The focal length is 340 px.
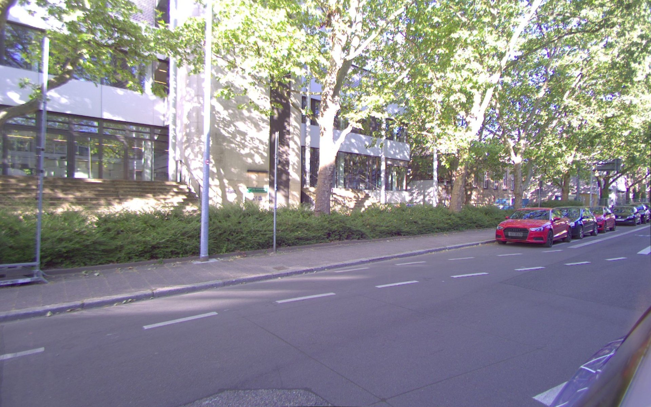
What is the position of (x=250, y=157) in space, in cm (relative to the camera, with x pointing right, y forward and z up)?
(-376, 1779, 214)

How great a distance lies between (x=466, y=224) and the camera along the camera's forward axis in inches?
648

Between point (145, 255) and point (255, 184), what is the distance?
10.7 meters

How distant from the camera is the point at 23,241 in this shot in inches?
245

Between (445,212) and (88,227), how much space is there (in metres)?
14.7

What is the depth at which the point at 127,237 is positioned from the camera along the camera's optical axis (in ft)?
24.8

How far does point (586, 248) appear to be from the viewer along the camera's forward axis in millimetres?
11331

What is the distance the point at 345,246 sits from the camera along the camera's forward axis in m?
10.6

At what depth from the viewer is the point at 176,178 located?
56.2 ft

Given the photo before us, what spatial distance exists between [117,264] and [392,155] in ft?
94.1

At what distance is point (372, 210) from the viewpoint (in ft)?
45.9

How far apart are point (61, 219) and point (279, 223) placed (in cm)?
532

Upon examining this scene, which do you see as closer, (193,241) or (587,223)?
(193,241)

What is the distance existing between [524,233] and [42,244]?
13866 mm

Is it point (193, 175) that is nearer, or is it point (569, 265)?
point (569, 265)

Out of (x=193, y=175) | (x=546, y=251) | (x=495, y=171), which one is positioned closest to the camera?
(x=546, y=251)

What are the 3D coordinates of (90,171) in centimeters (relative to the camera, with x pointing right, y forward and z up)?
(-1205, 1755, 141)

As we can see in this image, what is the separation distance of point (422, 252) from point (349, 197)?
1147 cm

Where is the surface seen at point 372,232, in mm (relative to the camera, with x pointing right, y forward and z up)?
(1879, 12414, -1182)

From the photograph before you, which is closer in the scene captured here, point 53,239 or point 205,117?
point 53,239

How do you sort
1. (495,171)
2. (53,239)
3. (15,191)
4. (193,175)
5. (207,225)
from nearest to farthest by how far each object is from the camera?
(53,239) < (207,225) < (15,191) < (193,175) < (495,171)

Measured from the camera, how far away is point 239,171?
17.4 metres

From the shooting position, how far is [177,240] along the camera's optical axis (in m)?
8.02
